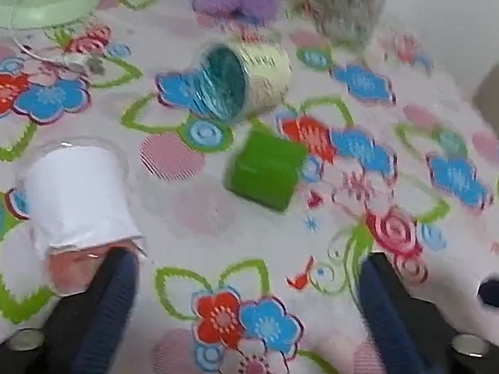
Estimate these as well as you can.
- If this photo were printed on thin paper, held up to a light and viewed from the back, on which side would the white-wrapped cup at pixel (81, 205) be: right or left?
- right
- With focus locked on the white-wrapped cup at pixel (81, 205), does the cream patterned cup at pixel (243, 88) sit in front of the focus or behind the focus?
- behind the focus
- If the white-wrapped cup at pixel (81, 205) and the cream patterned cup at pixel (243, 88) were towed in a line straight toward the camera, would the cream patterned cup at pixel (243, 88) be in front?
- no
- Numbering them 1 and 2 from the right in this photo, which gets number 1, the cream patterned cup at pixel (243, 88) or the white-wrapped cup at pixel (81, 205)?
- the cream patterned cup
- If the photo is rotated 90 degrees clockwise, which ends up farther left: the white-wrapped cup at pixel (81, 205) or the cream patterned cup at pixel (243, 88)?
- the white-wrapped cup
